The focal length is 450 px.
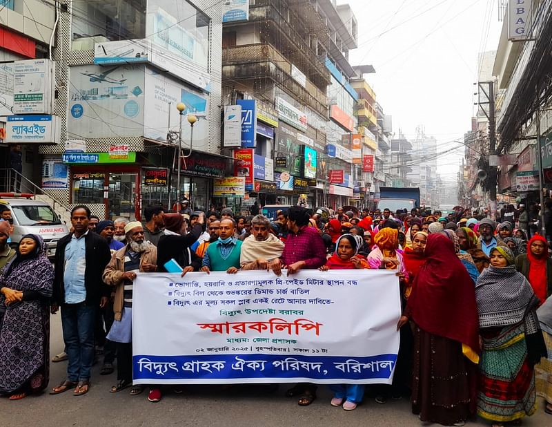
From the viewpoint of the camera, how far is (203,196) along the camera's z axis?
81.8 feet

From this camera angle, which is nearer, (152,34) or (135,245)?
(135,245)

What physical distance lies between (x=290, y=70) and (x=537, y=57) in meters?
27.3

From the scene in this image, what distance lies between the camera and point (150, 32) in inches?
774

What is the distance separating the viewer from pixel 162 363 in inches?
168

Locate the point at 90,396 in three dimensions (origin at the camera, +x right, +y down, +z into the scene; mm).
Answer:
(-1779, 1752, 4293)

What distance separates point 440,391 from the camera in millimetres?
3725

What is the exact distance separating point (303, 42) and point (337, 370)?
3818cm

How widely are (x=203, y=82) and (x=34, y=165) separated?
918 centimetres

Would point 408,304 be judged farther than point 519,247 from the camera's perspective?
No

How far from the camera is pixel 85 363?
14.6 feet

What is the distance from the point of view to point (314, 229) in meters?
4.61

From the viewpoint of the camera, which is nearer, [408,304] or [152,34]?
[408,304]

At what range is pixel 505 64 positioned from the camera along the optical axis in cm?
2773

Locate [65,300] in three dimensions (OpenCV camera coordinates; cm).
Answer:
(-207, 86, 442)

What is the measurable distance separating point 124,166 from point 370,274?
56.7ft

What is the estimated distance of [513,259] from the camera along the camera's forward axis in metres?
3.88

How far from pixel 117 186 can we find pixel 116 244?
14.6m

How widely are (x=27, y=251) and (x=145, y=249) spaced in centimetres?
108

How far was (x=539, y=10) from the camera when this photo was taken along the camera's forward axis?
8.62 meters

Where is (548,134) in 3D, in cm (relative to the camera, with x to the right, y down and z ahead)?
(700, -203, 1151)

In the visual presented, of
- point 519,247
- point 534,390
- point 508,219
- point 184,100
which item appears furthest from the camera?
point 184,100

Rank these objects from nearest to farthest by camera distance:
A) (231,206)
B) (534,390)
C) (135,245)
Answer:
(534,390)
(135,245)
(231,206)
